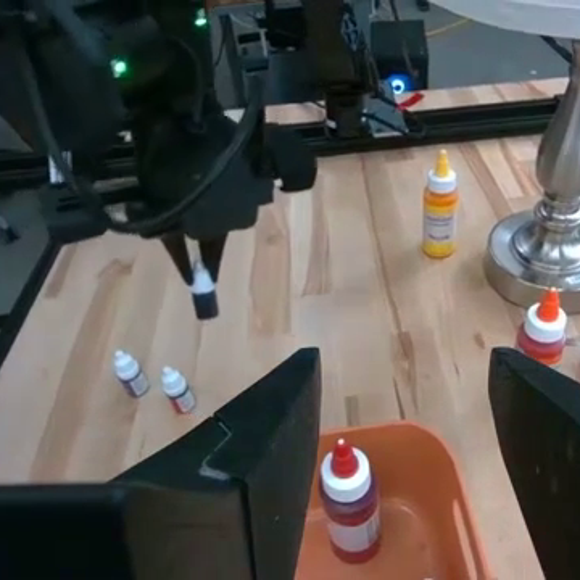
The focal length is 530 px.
Prompt: Pulled directly away from the camera, would the red bottle near <348, 492> lead the way ahead of the yellow-capped orange bottle near <442, 182>?
Response: no

Prompt: Suppose a half-photo thumbnail must include the yellow-capped orange bottle near <442, 182>. Which half, left or right, should it show?
Response: right

Prompt: For someone looking through this camera's viewfinder, is the orange tray near <430, 548> on their right or left?
Response: right

Prompt: If a depth map placed the red bottle near <348, 492> at the distance where the yellow-capped orange bottle near <442, 182> really is, would the mapped distance for the red bottle near <348, 492> be too high or too low?
Response: too high

Prompt: From which side should air be blown at the yellow-capped orange bottle near <442, 182> to move it toward the photo's middle, right or left?
Response: right

Prompt: Using the usual image convention with the origin at the top-left corner, which has a greater row index: the yellow-capped orange bottle near <442, 182> or the red bottle near <348, 492>?
Response: the red bottle

